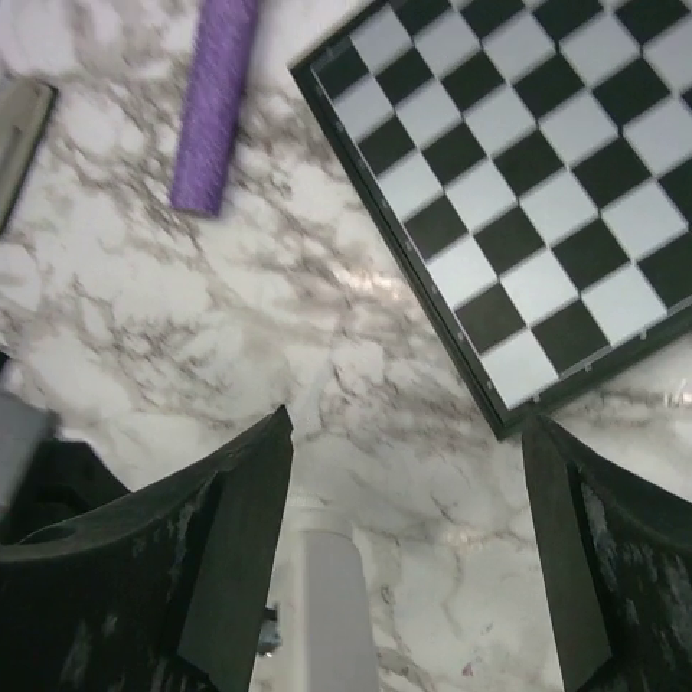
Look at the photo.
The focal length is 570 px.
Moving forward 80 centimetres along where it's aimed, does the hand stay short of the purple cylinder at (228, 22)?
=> No
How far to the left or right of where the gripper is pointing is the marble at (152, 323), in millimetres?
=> 221 millimetres to the left
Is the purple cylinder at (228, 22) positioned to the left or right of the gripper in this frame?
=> Left
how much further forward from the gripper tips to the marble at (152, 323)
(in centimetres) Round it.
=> 24 centimetres
